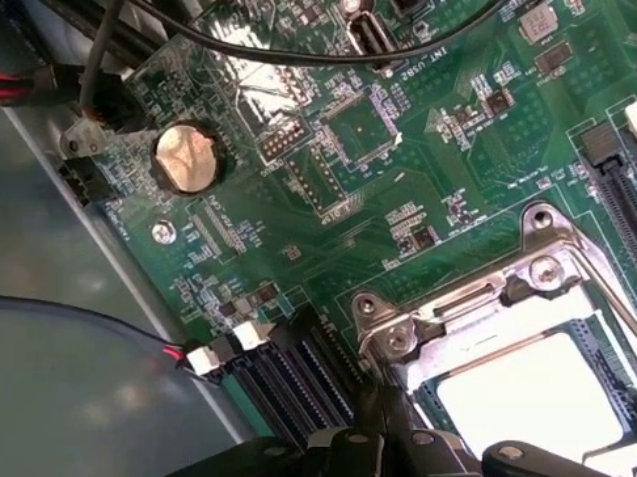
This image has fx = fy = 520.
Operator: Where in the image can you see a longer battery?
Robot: I can't spot any longer battery.
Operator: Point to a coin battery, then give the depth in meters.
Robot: column 185, row 156, 0.157 m
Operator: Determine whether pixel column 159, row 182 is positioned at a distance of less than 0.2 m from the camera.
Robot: Yes
